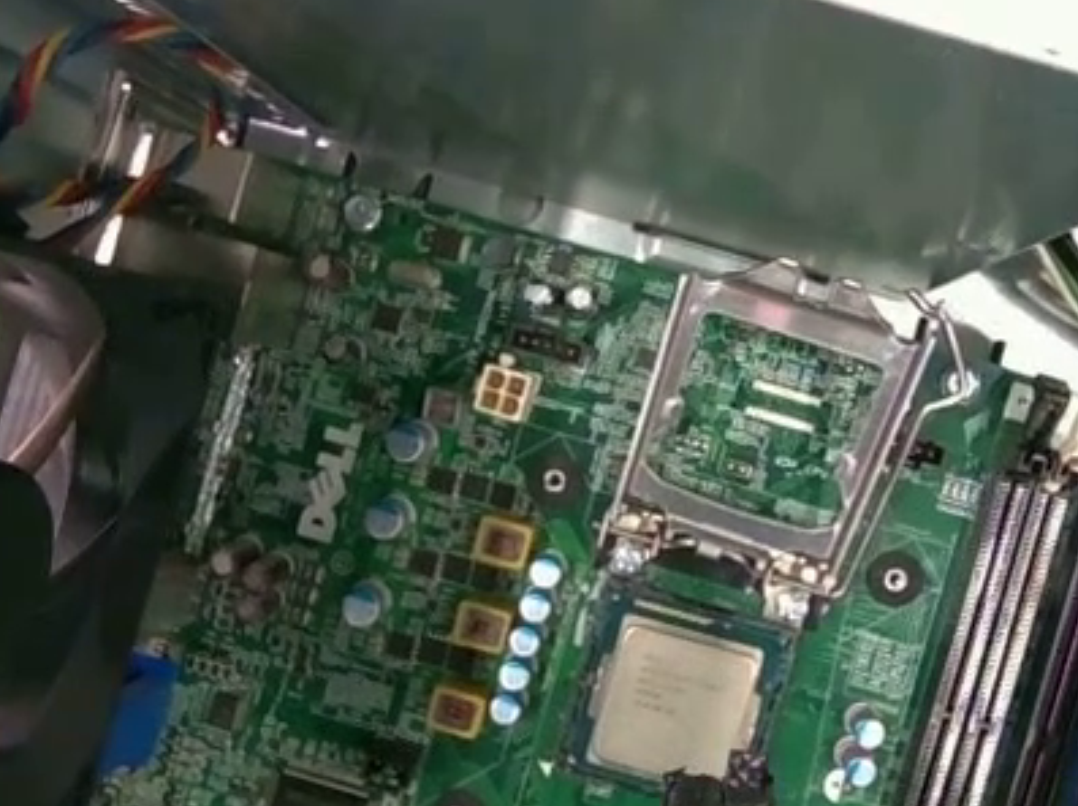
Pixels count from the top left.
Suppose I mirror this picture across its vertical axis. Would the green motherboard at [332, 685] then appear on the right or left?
right

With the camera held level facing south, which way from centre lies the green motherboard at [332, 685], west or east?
east

